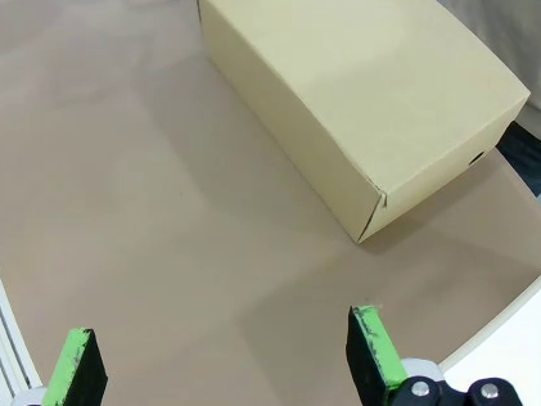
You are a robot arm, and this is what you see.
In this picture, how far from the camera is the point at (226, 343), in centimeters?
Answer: About 44.6 centimeters.
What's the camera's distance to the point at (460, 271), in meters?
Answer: About 0.477 meters.
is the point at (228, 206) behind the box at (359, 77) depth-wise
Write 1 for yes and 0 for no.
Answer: 1
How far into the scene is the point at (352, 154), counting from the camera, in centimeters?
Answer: About 39.7 centimeters.
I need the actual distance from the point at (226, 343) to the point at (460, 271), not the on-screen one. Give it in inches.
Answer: About 10.3 inches.
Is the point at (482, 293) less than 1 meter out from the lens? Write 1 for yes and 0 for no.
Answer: 1
